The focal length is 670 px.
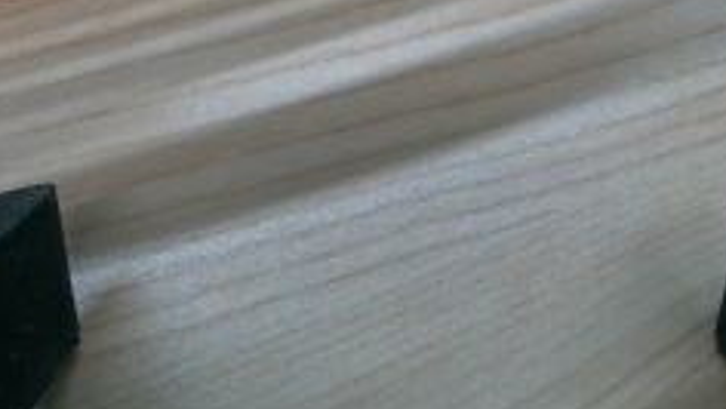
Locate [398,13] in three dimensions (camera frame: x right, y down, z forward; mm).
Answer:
(6, -34, 118)

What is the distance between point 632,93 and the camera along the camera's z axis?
0.113 meters

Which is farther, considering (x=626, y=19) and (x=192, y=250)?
(x=626, y=19)

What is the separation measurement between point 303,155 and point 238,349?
3.2 centimetres

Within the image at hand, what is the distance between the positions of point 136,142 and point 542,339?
69mm

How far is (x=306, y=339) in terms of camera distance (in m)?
0.095

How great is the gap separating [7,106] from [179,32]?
0.102ft

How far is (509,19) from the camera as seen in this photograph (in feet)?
0.389

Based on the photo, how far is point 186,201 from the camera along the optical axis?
0.102 meters

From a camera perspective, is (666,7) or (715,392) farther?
(666,7)

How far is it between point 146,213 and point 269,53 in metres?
0.035

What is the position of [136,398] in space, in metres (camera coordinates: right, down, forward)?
(-0.031, 0.027, 0.091)

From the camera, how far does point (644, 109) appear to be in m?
0.112

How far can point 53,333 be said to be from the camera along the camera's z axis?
7.9cm

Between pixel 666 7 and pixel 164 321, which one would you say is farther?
pixel 666 7

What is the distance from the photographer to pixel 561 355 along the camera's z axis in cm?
9.5

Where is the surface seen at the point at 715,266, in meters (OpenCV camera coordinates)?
(0.053, 0.009, 0.102)

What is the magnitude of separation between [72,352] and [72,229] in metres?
0.019

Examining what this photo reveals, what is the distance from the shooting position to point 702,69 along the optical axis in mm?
116

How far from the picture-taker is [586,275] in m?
0.100
